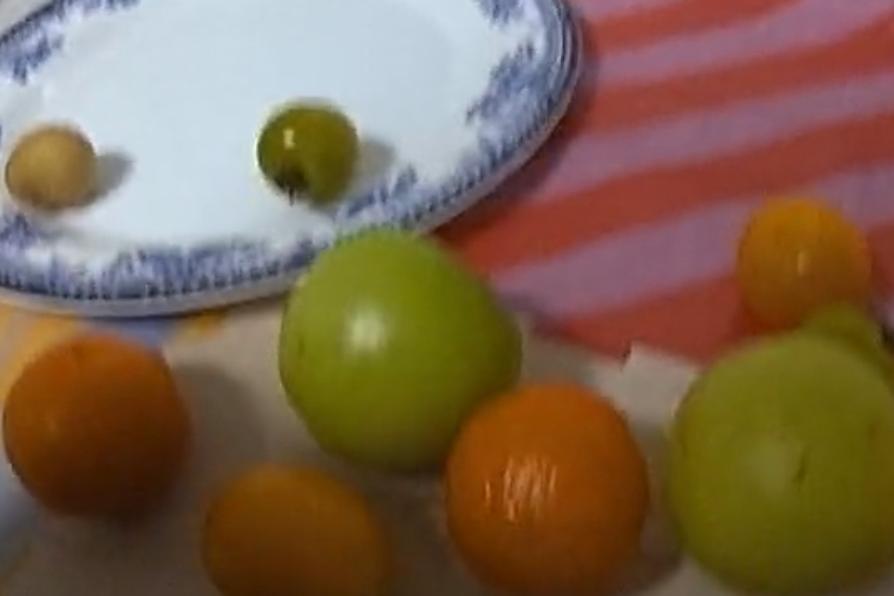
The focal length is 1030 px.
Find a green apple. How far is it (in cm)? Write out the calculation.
Location: (395, 339)
Edge pixels: (313, 434), (463, 266)
Apparent size = √((463 − 313)² + (434 − 266)²) = 225 px
Real size ≈ 4.5 cm
Distance from the camera = focal length × real size ÷ apparent size = 1030 × 4.5 ÷ 225 = 20.6 cm
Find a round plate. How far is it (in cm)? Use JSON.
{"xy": [404, 20], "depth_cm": 33.8}
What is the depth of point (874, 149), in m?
0.287
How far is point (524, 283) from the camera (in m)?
0.256
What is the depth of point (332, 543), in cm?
18.0
